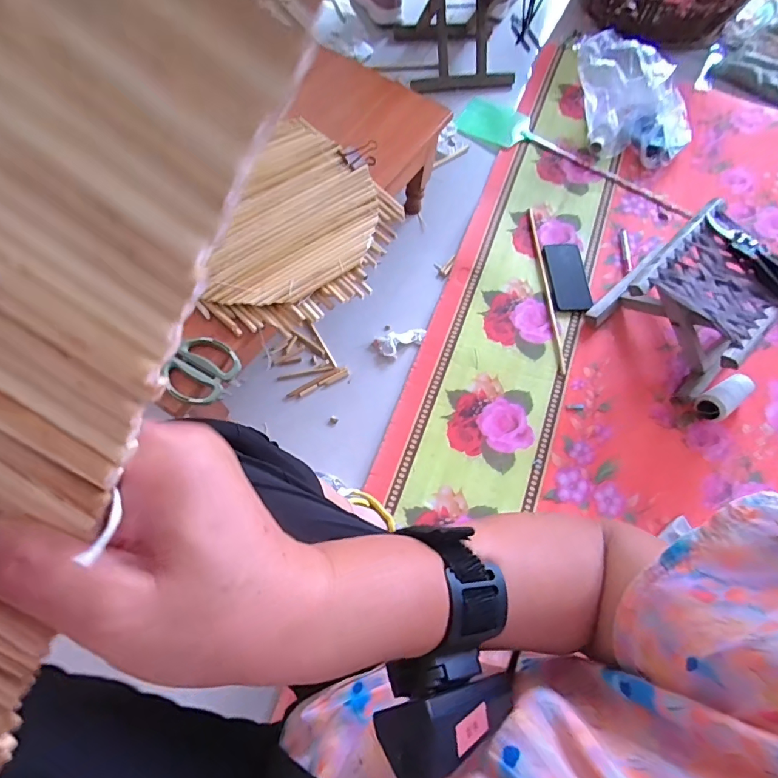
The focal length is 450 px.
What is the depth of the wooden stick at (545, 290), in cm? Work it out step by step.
Edges: (530, 207), (563, 376)
Real size ~ 36.0 cm
Size in the image = sqrt((563 - 530)**2 + (376 - 207)**2) = 172 px
Distance = focal length * real size / size in the image = 450 * 36.0 / 172 = 94.2 cm
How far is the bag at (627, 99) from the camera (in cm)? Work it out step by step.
Edges: (611, 30), (611, 157)
Real size ~ 28.9 cm
Size in the image = 157 - 30 = 127 px
Distance = focal length * real size / size in the image = 450 * 28.9 / 127 = 102.4 cm
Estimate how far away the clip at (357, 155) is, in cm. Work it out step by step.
Edges: (337, 150), (376, 150)
Real size ~ 6.3 cm
Size in the image = 376 - 337 = 39 px
Distance = focal length * real size / size in the image = 450 * 6.3 / 39 = 72.7 cm
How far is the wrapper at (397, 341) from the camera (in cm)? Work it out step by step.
Edges: (378, 354), (424, 329)
Real size ~ 10.3 cm
Size in the image = sqrt((424 - 378)**2 + (354 - 329)**2) = 52 px
Distance = focal length * real size / size in the image = 450 * 10.3 / 52 = 89.1 cm
